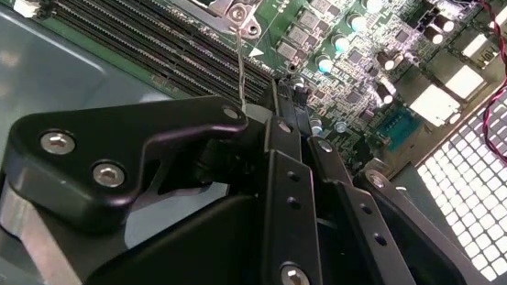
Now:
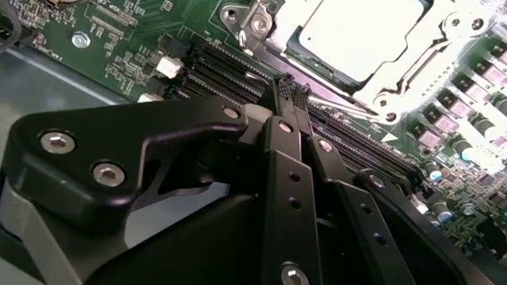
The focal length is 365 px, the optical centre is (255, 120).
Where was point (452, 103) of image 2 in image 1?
[302, 15]
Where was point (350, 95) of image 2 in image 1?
[207, 6]
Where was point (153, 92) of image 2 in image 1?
out of view
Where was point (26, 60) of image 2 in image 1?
out of view
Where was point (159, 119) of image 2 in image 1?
on the gripper
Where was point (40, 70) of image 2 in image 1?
out of view
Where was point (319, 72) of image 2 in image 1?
out of view
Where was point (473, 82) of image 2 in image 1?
out of view
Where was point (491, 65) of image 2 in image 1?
out of view
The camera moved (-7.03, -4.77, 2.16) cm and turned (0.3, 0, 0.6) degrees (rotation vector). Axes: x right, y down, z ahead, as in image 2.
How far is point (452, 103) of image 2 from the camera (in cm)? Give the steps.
Same point in image 1: (302, 15)
Lens distortion: small
Without the rotation = (302, 15) rotated by (-0.3, 0, -0.6) degrees = (301, 17)
Parallax in x = 301 − 452 = -151 px
Pixels from centre = 301 − 255 = 46 px
Depth = (focal length × move right − pixels from centre × move ahead) ÷ parallax = (365 × (-7.03) − 46 × 2.16) ÷ (-151) = (-2565.95 − 99.36) ÷ (-151) = -2665.31 ÷ (-151) = 17.7 cm
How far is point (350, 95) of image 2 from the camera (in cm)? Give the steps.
Same point in image 1: (207, 6)
Lens distortion: small
Without the rotation = (207, 6) rotated by (-0.3, 0, -0.6) degrees = (206, 9)
Parallax in x = 206 − 350 = -144 px
Pixels from centre = 206 − 255 = -49 px
Depth = (focal length × move right − pixels from centre × move ahead) ÷ parallax = (365 × (-7.03) − (-49) × 2.16) ÷ (-144) = (-2565.95 − (-105.84)) ÷ (-144) = -2460.11 ÷ (-144) = 17.1 cm
